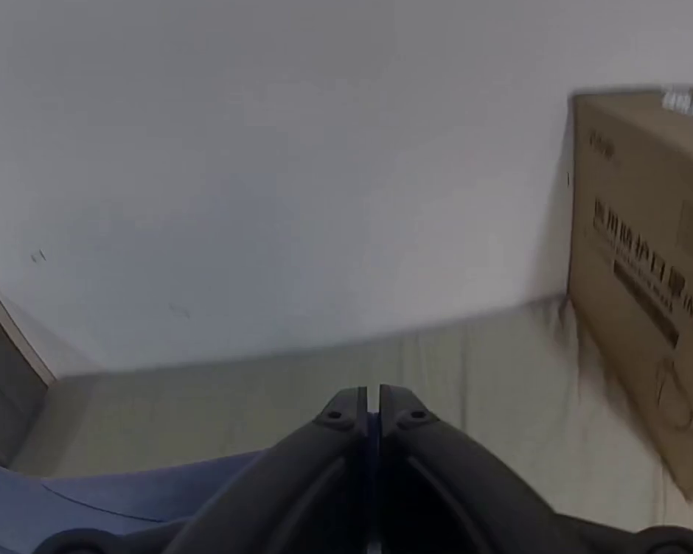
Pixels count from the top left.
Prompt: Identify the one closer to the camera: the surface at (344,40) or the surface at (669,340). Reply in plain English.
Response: That would be the surface at (669,340).

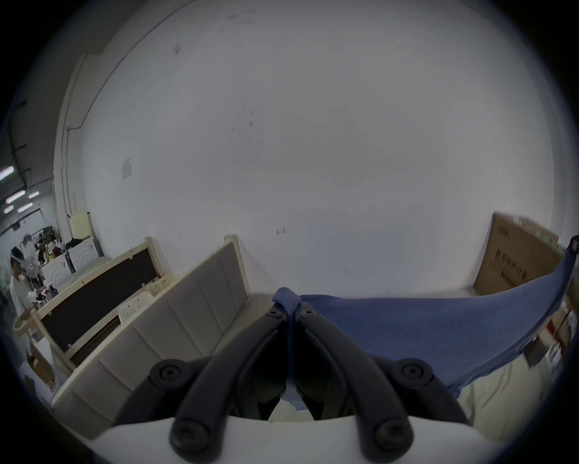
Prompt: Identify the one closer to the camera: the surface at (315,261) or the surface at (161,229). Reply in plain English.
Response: That would be the surface at (315,261).

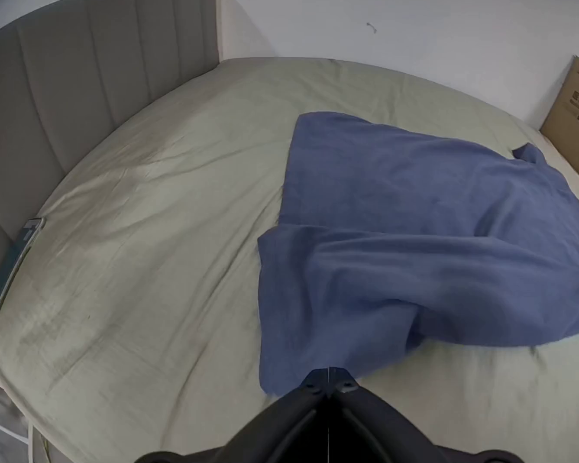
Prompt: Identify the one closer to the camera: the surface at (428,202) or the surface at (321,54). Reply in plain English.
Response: That would be the surface at (428,202).

